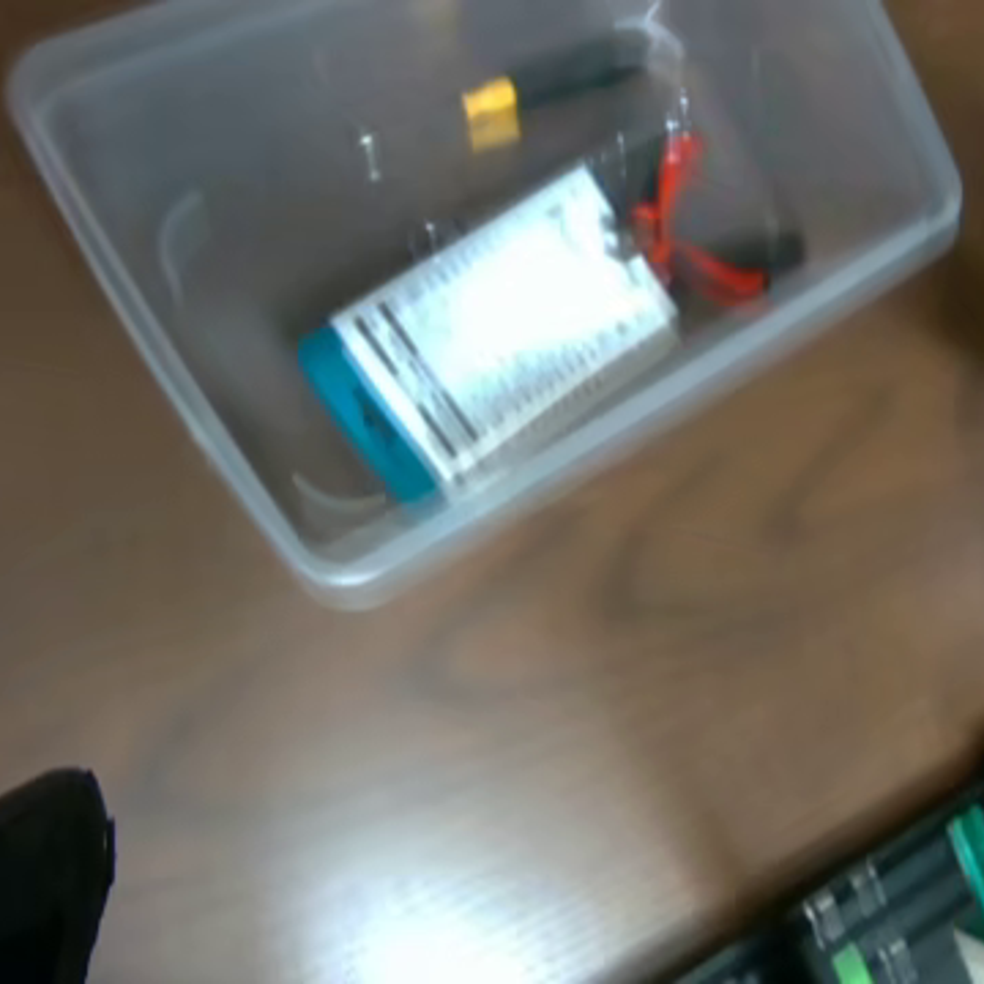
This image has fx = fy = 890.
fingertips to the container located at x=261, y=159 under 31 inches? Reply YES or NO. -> YES
